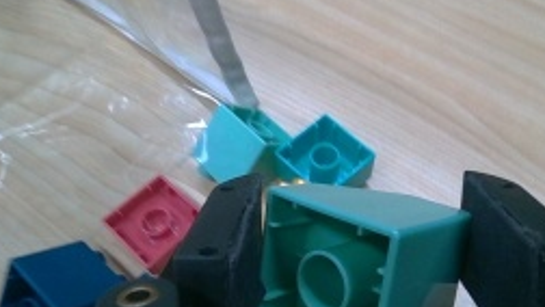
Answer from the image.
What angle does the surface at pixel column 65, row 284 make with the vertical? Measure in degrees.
46°.

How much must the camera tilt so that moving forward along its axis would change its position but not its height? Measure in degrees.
56°.

